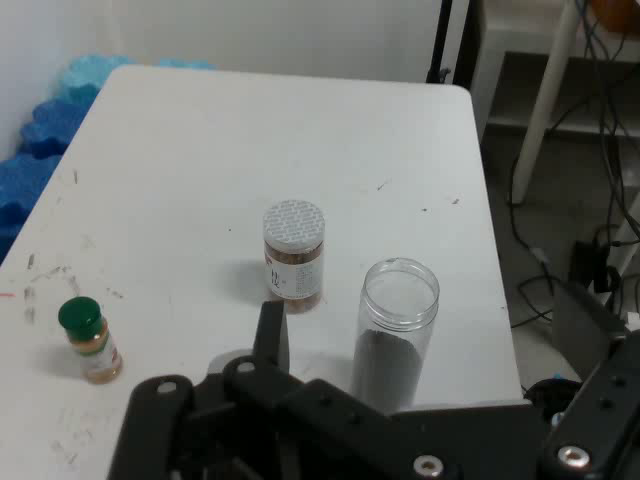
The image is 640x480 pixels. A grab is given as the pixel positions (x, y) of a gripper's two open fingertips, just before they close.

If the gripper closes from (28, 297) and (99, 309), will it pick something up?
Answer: No

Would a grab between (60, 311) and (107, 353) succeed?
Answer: Yes

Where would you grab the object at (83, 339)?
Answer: [[55, 344], [117, 317]]

